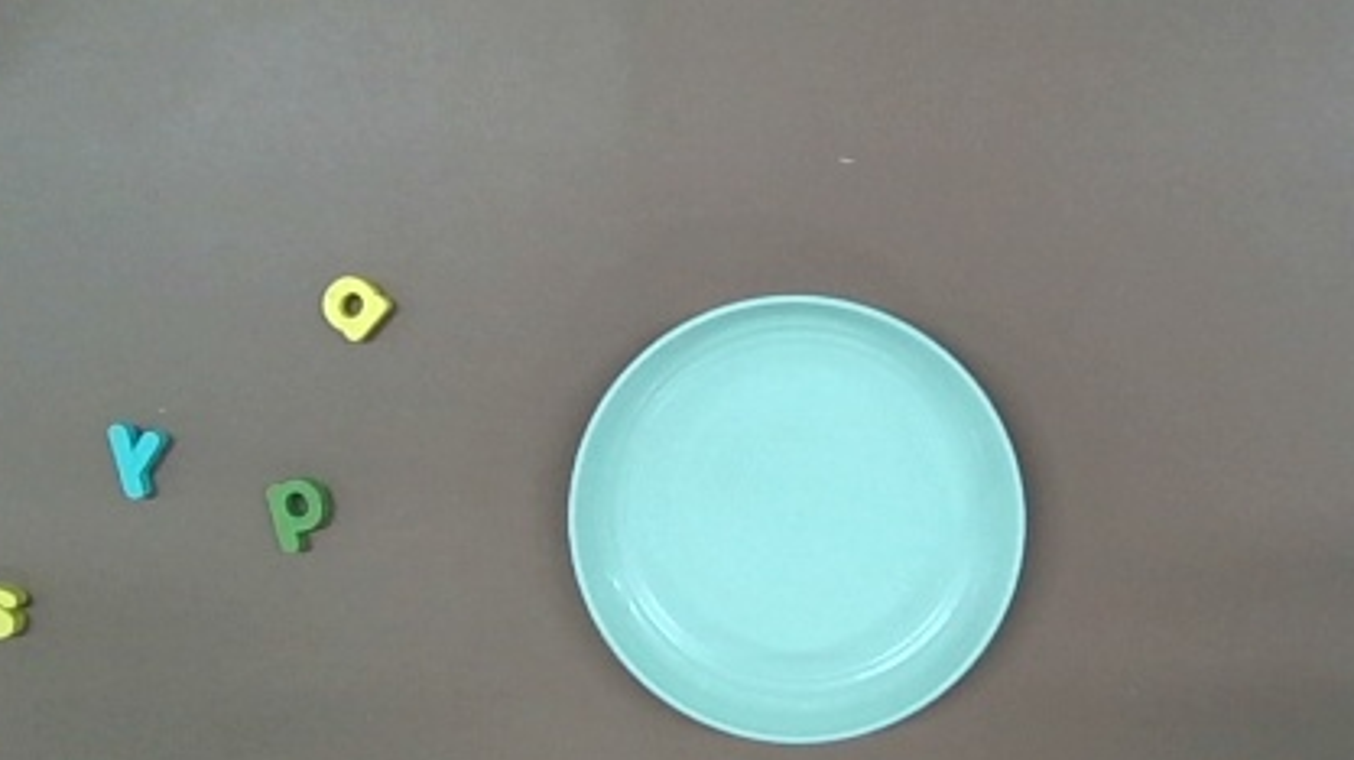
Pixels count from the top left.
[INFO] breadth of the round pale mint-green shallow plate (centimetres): 19.9
